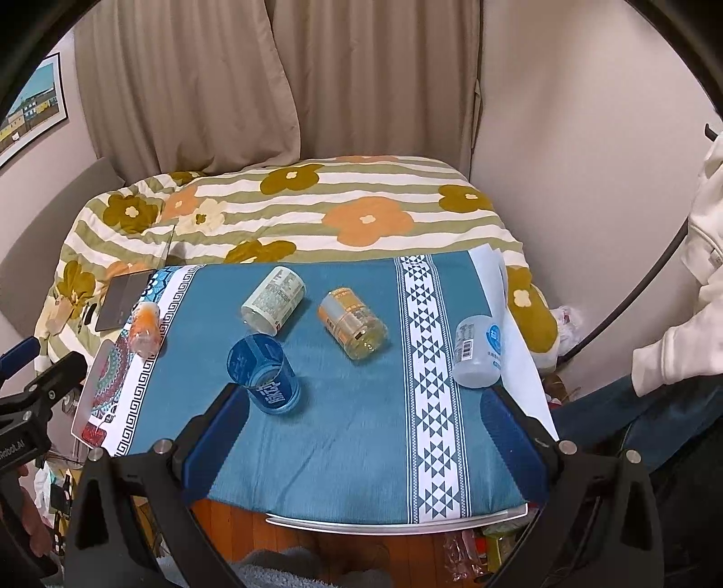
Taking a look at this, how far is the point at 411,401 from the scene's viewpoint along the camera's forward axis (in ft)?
1.07

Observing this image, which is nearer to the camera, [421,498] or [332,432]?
[421,498]

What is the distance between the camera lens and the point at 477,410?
0.31 m

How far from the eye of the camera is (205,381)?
1.124ft

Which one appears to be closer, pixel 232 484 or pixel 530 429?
pixel 530 429

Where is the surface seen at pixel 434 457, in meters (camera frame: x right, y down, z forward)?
(0.083, 0.170, 0.279)

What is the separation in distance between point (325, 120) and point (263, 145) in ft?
1.14

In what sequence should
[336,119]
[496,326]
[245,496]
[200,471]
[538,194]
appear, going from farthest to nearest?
[336,119] > [538,194] > [496,326] > [245,496] > [200,471]

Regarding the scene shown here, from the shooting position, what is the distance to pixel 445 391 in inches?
13.04

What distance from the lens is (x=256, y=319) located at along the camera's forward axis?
0.35m

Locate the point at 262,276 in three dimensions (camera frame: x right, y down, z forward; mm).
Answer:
(-177, -58, 473)

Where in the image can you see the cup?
[265, 373]

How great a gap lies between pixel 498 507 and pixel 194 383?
42.9 centimetres

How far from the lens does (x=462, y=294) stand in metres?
0.43

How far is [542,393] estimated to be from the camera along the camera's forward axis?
25.4cm

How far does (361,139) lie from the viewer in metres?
1.28

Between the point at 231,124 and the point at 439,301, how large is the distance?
1.40m

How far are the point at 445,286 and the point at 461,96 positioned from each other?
1279 mm
